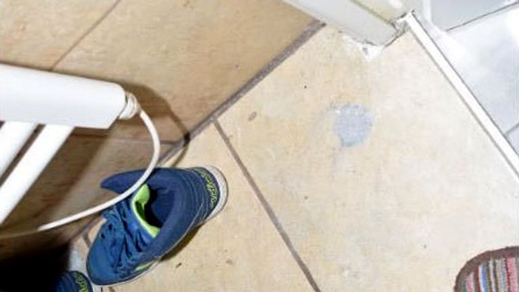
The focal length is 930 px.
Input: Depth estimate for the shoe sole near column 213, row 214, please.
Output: I'd estimate 157 centimeters.
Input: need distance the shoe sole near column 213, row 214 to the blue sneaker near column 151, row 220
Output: It's about 11 centimeters.
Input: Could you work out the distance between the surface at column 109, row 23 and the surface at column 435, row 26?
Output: Around 55 centimeters.
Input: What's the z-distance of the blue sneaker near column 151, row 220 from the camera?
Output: About 151 centimeters.
